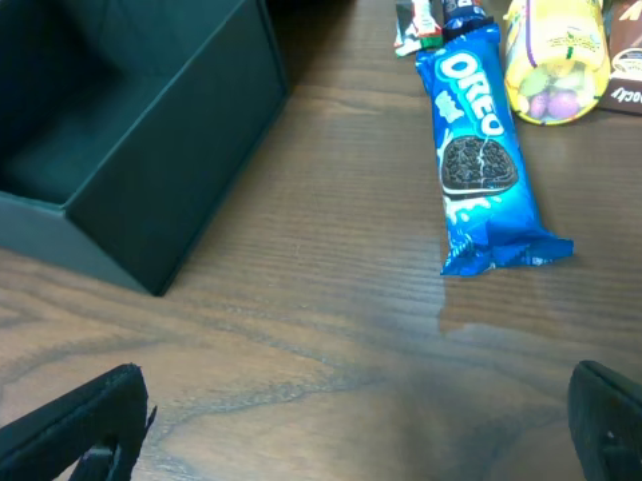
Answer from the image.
[request] In this picture, the blue Oreo pack located at (502, 238) is left of the gripper or right?
[reply] right
[request] how much further does the gripper need to advance to be level with the blue Oreo pack located at (502, 238)
[reply] 10.7 cm
